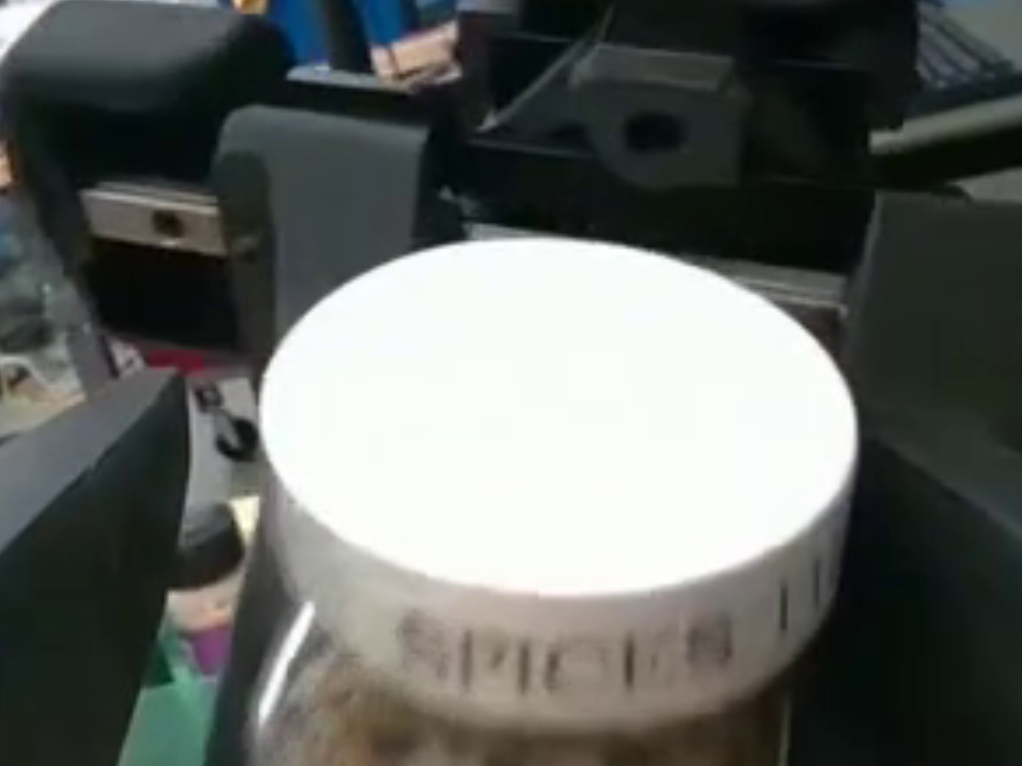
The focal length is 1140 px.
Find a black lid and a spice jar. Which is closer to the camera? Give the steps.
Black lid: pixel (211, 543), depth ~ 55.6 cm
Spice jar: pixel (561, 414), depth ~ 8.0 cm
Compare the depths: 8.0 < 55.6
Closer to the camera: spice jar
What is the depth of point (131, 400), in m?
0.098
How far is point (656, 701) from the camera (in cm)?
7.2
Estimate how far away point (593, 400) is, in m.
0.082
